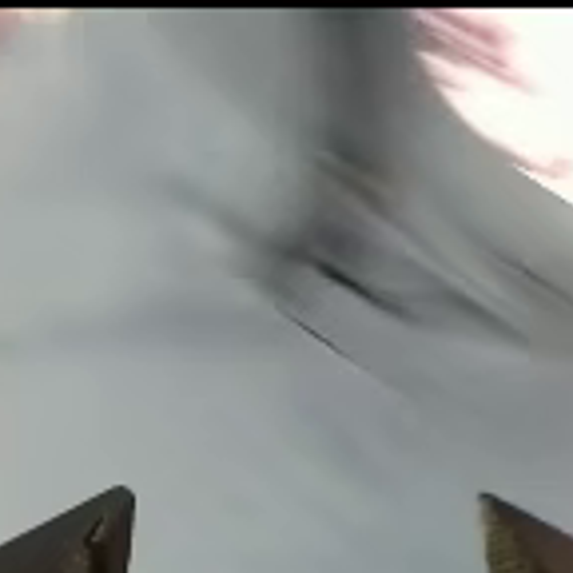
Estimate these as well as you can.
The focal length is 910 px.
Question: How far away from the viewer does the spot at pixel 165,447 sit? No need to be exact. Write numbers in words.
Answer: thirty-seven centimetres

Question: Report the point-to-point distance between the spot at pixel 372,455 and the spot at pixel 89,523. No need to be exact. Write numbers in words.
Answer: sixteen centimetres

Question: the depth at the spot at pixel 133,292? No need to be exact. Write numbers in words.
Answer: thirty-five centimetres

Question: Please tell me the depth of the spot at pixel 372,455 as seen from the camera. No need to be exact. Write numbers in words.
Answer: thirty-one centimetres

Question: Which is closer: the spot at pixel 332,173, the spot at pixel 89,523?
Answer: the spot at pixel 89,523

Question: Depth estimate for the spot at pixel 419,364, please. No need to be exact. Write numbers in words.
Answer: twenty-nine centimetres

Question: Tell me how far into the scene the spot at pixel 141,547 sits, measured from the camera. No need to be exact. Write numbers in words.
Answer: forty-one centimetres

Question: how far is it the spot at pixel 332,173 to the spot at pixel 141,547
No need to be exact. Write numbers in words.
Answer: twenty-two centimetres

